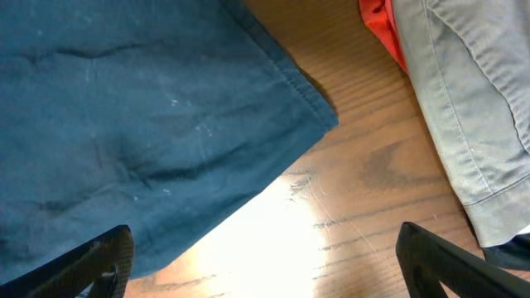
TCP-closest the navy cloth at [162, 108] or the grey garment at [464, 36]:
navy cloth
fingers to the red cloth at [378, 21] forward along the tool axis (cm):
14.5
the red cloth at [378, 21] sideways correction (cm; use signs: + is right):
+8.4
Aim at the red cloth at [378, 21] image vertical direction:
up
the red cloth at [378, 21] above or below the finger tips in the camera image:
above
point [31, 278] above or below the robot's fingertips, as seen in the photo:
below
